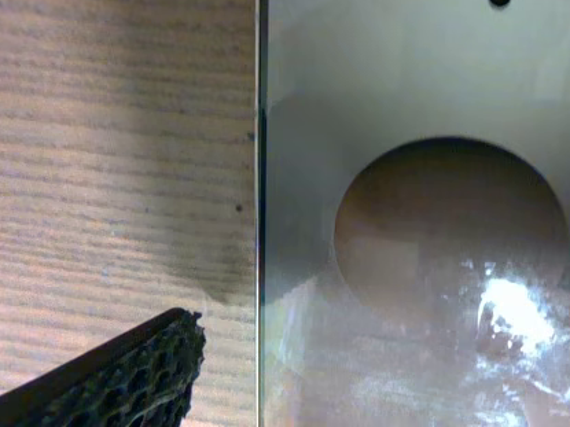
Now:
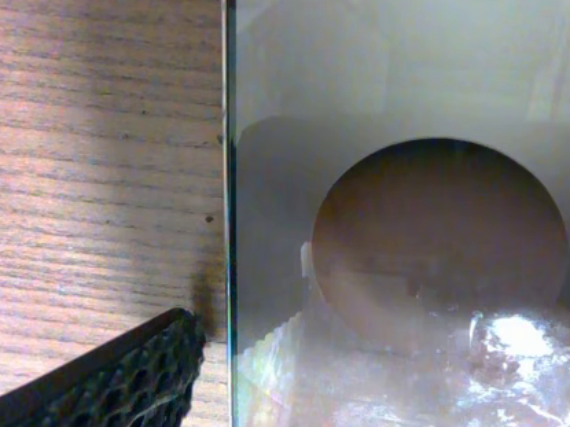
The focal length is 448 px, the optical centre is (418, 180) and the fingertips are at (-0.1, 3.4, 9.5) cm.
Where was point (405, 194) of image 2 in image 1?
[420, 187]
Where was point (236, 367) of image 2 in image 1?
[263, 343]
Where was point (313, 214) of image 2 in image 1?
[335, 205]
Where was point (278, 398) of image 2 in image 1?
[300, 372]
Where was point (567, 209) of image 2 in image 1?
[569, 201]
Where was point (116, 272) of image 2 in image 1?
[153, 256]
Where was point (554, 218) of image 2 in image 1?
[555, 211]
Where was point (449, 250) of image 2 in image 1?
[459, 238]
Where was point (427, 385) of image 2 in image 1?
[438, 361]
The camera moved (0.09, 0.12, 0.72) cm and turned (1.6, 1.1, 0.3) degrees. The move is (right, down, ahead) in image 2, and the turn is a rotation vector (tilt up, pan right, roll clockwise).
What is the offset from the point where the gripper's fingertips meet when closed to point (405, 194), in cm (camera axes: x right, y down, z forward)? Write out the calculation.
In image 1: (420, 187)
Lens distortion: small
With the camera's turn undone = (420, 187) rotated by (-1.6, -1.1, -0.3) degrees = (411, 200)
Disparity in x = 411 - 405 = 6 px, too small to triangulate
Depth ~ 8.0 cm
Right of the camera = (x - centre x) * depth / focal length = (405 - 418) * 8.0 / 448 = -0.2 cm
Down from the camera = (y - centre y) * depth / focal length = (194 - 180) * 8.0 / 448 = 0.2 cm
Offset = (right, down, depth) - fingertips = (-0.2, 0.2, 8.0) - (-0.1, 3.4, 9.5) = (-0.1, -3.2, -1.5) cm
Between the fingers? no
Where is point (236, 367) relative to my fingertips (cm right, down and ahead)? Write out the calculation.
In image 1: (263, 343)
Lens distortion: small
With the camera's turn undone = (263, 343) rotated by (-1.6, -1.1, -0.3) degrees = (252, 359)
Disparity in x = 252 - 236 = 16 px
Pixels from centre = 252 - 418 = -166 px
Depth = (focal length * move right - pixels from centre * move ahead) / disparity = (448 * 0.09 - (-166) * 0.72) / 16 = (40.32 - (-119.52)) / 16 = 159.84 / 16 = 10.0 cm
Right of the camera = (x - centre x) * depth / focal length = (236 - 418) * 10.0 / 448 = -4.1 cm
Down from the camera = (y - centre y) * depth / focal length = (367 - 180) * 10.0 / 448 = 4.2 cm
Offset = (right, down, depth) - fingertips = (-4.1, 4.2, 10.0) - (-0.1, 3.4, 9.5) = (-4.0, 0.8, 0.5) cm
Between the fingers? maybe
